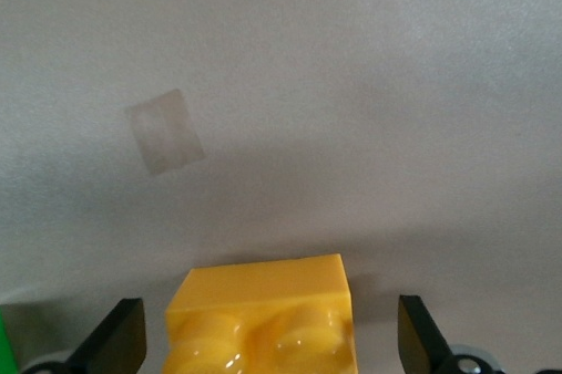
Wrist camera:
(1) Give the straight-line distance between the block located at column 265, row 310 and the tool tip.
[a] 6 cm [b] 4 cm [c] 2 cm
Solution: c
